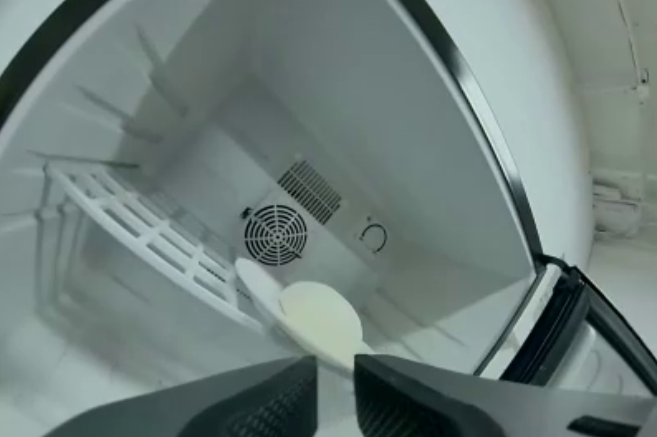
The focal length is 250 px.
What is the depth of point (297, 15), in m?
0.142
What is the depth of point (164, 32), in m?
0.095
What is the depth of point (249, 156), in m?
0.277
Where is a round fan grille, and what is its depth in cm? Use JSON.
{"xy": [277, 230], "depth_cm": 30.0}
